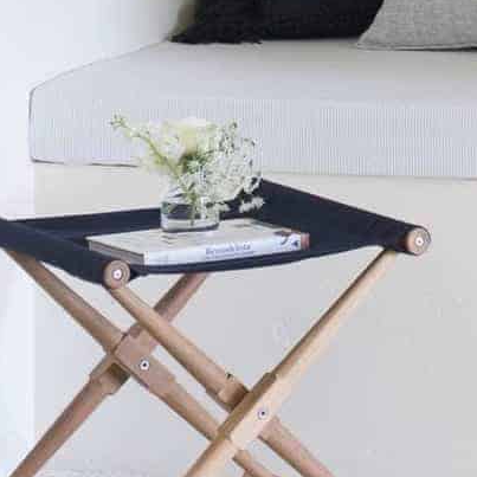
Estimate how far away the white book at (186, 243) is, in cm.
351.4
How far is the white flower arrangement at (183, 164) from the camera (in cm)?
358.2
